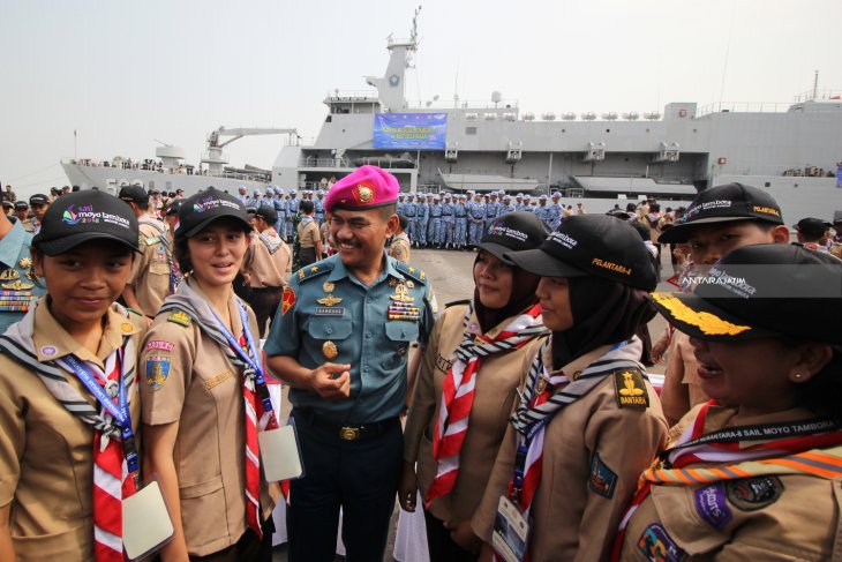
Question: How wide does the id card badge located at (280,454) measure? Answer in a sentence.
Answer: The breadth of the id card badge located at (280,454) is about 3.6 inches.

Question: Camera distance of the blue lanyard located at (111,406)? Answer in a sentence.
Answer: The blue lanyard located at (111,406) appears at a camera distance of 37.5 inches.

Question: the depth at the khaki scout uniform located at (201,425)? Answer in a sentence.
Answer: Seen from the camera, the khaki scout uniform located at (201,425) lies at a depth of 42.7 inches.

Question: Depth-wise, which is further back, the black cap located at (592,252) or the id card badge located at (280,454)? Answer in a sentence.
Answer: Between the black cap located at (592,252) and the id card badge located at (280,454), the greater distance from the camera belongs to the id card badge.

